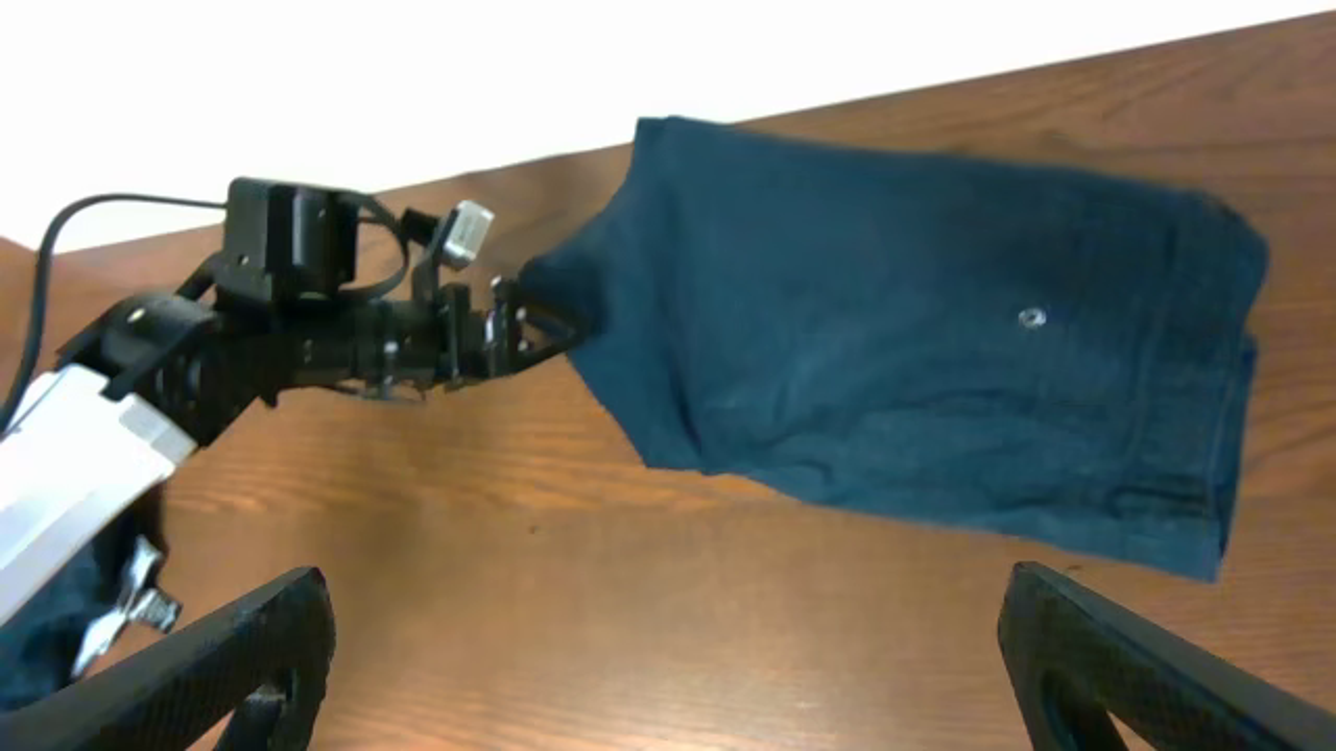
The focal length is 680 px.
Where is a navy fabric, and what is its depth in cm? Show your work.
Pixel: (808, 282)
Opposite edges: (541, 257), (1245, 394)
Span in the image = √((1245 − 541)² + (394 − 257)²) = 717 px
Real span ≈ 52.0 cm
Depth = focal length × real span ÷ span in the image = 680 × 52.0 ÷ 717 = 49.3 cm
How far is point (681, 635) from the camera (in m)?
0.486
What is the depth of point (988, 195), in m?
0.501
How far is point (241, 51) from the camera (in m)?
0.573
